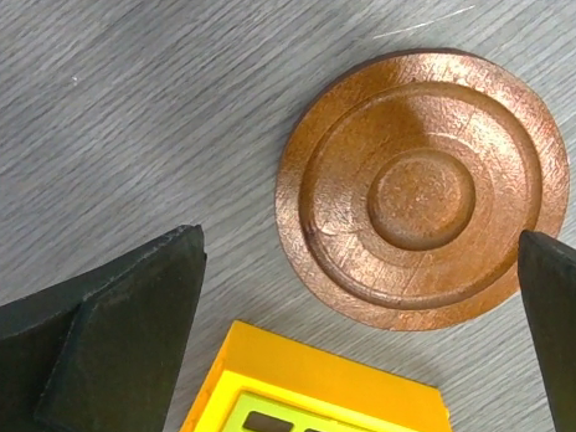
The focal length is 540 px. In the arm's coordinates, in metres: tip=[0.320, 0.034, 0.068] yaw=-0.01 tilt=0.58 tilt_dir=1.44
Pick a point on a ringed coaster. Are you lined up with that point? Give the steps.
Ringed coaster: at (425, 171)
Spot straight below the gripper: (351, 186)
Offset right in the image ≈ 0.027 m
Offset up in the image ≈ 0.005 m
Image right, in the arm's axes = (cos(yaw), sin(yaw)) = (cos(-0.01), sin(-0.01)) = (1.000, -0.010)
Image up, in the arm's axes = (-sin(yaw), cos(yaw)) = (0.010, 1.000)
Move = offset right · image right + offset up · image up = 0.027 · (1.000, -0.010) + 0.005 · (0.010, 1.000) = (0.027, 0.005) m
New position = tip + move = (0.320, 0.034) + (0.027, 0.005) = (0.347, 0.039) m
Distance to move = √(0.027² + 0.005²) = 0.027 m
Lined up (within 0.02 m)? 0.027 ≥ 0.02, so no
